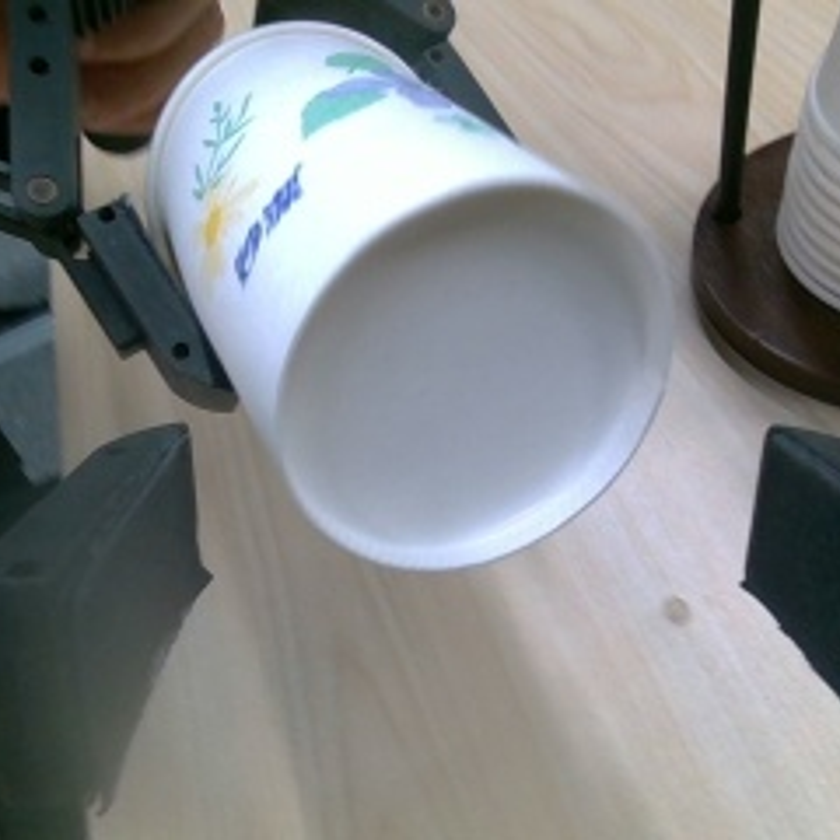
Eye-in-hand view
**3 inches of clearance, enough for the cup at <428, 285>? (Y/N)**
Y

**Quick one: depth of the cup at <428, 285>? Measure in inches. Answer in a sentence.**
Measured from the camera, the cup at <428, 285> is 3.3 inches away.

